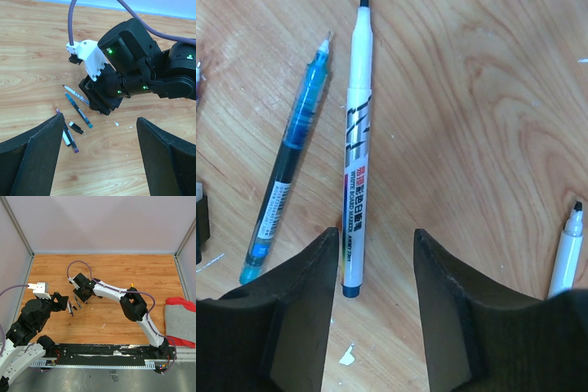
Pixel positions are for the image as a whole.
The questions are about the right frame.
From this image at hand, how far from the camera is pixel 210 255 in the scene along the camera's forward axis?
15.7 cm

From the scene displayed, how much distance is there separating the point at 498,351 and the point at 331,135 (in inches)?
4.33

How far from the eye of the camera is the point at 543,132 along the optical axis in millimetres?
143

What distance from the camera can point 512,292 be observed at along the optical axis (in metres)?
0.080

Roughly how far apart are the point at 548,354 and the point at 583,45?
135 mm

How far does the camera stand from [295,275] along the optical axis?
8.8 centimetres

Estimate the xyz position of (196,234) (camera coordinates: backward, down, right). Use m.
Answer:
(-0.143, 0.018, -0.090)

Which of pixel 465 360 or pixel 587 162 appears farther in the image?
pixel 587 162

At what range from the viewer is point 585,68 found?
13.4 centimetres

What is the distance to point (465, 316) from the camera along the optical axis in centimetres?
6.3

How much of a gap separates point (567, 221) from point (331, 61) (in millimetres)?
131

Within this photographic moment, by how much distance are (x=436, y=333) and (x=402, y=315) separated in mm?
88

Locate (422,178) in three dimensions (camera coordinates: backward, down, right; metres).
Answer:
(-0.148, -0.008, 0.014)

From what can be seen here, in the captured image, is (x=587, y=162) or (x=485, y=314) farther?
(x=587, y=162)

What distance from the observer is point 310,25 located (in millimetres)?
124

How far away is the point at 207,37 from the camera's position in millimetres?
124

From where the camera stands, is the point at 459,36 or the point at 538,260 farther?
the point at 538,260

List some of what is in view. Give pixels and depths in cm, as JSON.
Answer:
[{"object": "blue pen", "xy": [287, 163], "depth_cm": 13.4}, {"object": "white board marker", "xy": [356, 146], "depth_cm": 13.3}]
